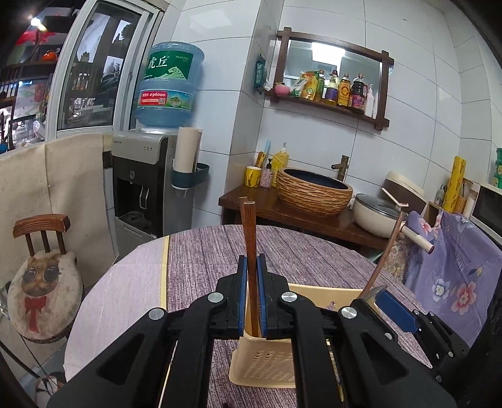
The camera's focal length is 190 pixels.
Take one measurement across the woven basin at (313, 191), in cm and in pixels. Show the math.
Physical size ≈ 35.1 cm
Opposite edges: (274, 183), (348, 204)
Size in pixels = √((348 − 274)² + (204 − 183)²) = 77 px
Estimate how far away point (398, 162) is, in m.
0.930
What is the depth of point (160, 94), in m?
0.579
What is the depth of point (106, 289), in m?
0.262
